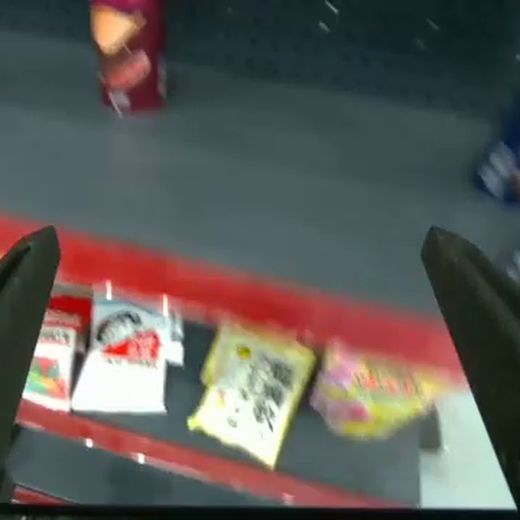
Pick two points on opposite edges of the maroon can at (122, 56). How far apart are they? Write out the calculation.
True size ≈ 5.8 cm
Edge pixels: (98, 57), (161, 56)
Size in pixels = √((161 − 98)² + (57 − 56)²) = 63 px
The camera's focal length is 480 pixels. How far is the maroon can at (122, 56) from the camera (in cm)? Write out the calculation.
Distance from the camera = focal length × true size / size in pixels = 480 × 5.8 / 63 = 44.2 cm
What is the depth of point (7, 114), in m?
0.478
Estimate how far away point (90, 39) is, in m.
0.587
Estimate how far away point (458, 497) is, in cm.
124.1
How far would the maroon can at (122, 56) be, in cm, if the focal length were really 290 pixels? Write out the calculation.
Distance from the camera = focal length × true size / size in pixels = 290 × 5.8 / 63 = 26.7 cm
